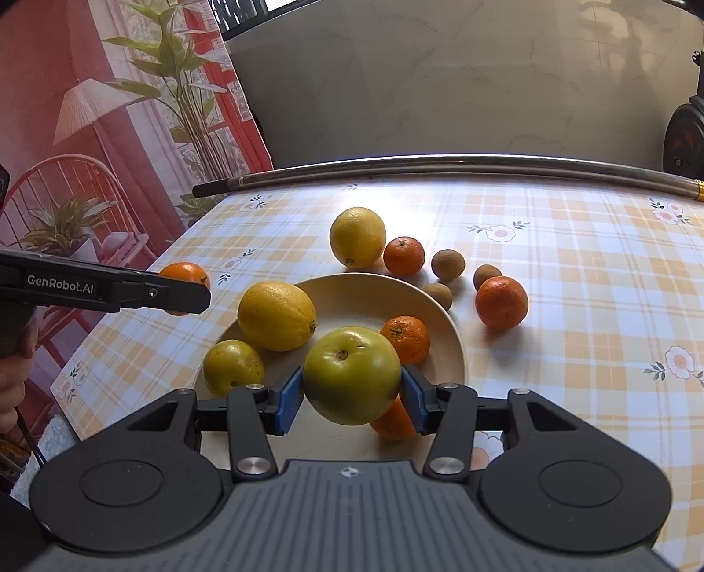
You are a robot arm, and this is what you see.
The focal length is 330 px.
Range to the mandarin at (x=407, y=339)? Roughly 8.1 in from the viewpoint.
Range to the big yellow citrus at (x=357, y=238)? Roughly 11.4 in from the viewpoint.
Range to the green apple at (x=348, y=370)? Roughly 4.8 in from the viewpoint.
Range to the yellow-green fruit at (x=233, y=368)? Roughly 8.3 in from the viewpoint.
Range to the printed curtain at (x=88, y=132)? Roughly 21.8 in from the viewpoint.
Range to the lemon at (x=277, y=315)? Roughly 9.0 in from the viewpoint.
